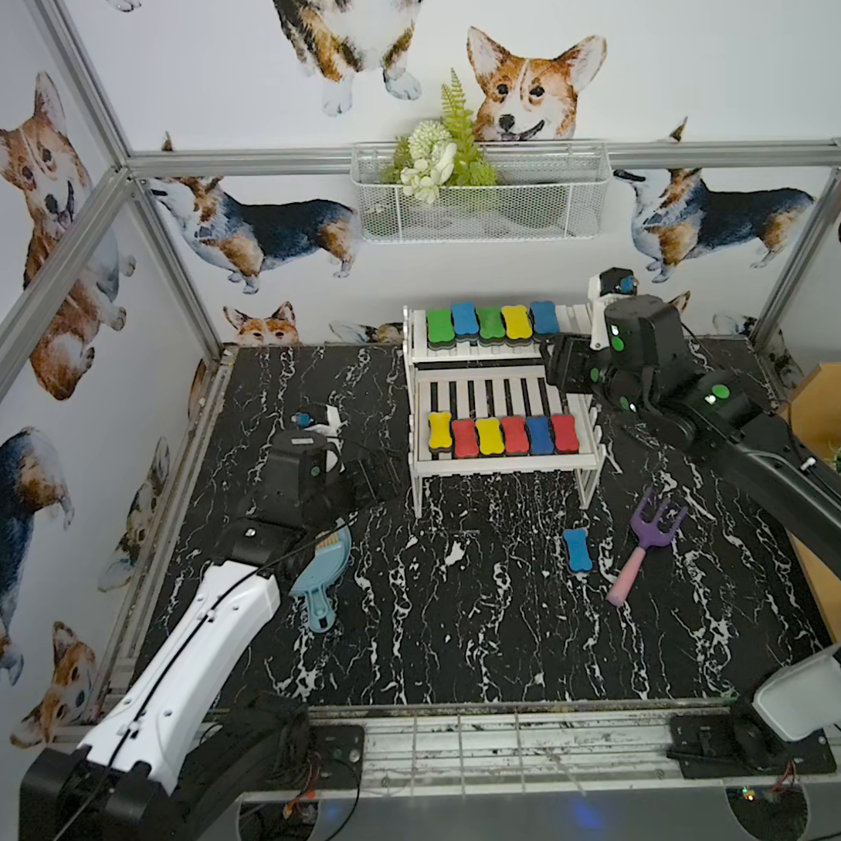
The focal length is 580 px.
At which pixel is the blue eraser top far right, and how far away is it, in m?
(579, 559), 0.920 m
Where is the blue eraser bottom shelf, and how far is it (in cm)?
(540, 442), 89.6 cm
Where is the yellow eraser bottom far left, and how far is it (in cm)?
(439, 422), 92.3 cm
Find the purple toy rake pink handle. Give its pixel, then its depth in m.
(659, 530), 0.959 m
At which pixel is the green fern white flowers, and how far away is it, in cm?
(431, 152), 81.5 cm
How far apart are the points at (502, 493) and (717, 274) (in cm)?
61.6
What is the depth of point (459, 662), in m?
0.83
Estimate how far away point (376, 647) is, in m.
0.85
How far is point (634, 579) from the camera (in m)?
0.89
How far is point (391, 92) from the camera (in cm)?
88.7
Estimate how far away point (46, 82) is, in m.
0.79
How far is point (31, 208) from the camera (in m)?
0.74
